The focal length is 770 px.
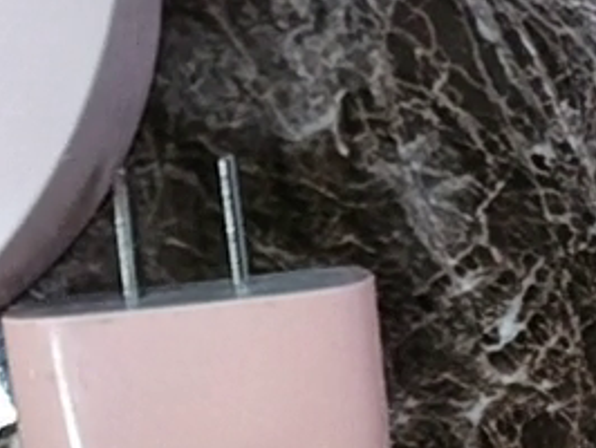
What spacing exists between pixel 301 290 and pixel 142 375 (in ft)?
0.059

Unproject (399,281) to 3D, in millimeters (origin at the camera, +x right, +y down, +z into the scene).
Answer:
(14, 8, 104)

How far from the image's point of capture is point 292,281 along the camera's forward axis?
86 mm

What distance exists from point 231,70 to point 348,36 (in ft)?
0.055

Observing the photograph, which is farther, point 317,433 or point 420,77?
point 420,77

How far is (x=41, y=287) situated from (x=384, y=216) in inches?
1.88

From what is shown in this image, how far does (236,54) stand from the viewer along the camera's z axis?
0.336 ft

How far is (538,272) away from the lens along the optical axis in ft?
0.345

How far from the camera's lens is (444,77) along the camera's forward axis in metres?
0.104

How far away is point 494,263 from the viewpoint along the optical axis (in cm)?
10.5

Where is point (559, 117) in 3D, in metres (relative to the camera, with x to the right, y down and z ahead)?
(0.037, -0.015, 0.105)

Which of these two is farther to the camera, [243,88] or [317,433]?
[243,88]

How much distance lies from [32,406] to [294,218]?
4.4 centimetres

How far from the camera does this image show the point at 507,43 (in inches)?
4.10

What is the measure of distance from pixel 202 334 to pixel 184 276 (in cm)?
2.9

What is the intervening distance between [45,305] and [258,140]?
0.118 ft

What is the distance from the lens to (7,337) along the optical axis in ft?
0.247

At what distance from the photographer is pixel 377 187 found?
104mm

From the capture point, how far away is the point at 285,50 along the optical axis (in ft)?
0.337

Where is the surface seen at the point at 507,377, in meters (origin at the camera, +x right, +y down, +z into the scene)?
(0.030, 0.022, 0.105)

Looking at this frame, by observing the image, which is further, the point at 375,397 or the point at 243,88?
the point at 243,88
